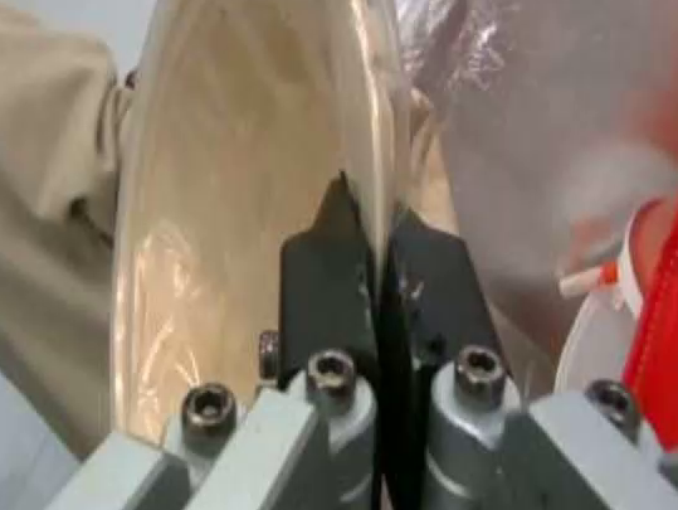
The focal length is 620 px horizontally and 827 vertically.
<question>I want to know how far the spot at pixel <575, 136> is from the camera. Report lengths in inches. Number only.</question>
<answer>16.6</answer>
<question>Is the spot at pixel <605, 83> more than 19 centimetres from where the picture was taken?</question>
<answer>Yep.</answer>
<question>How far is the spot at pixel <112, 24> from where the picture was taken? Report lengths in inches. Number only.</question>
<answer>131.3</answer>
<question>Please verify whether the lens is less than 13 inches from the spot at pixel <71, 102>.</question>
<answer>Nope.</answer>
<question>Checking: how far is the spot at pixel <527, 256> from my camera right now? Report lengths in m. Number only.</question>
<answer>0.457</answer>
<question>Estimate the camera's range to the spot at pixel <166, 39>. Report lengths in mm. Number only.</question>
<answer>206</answer>
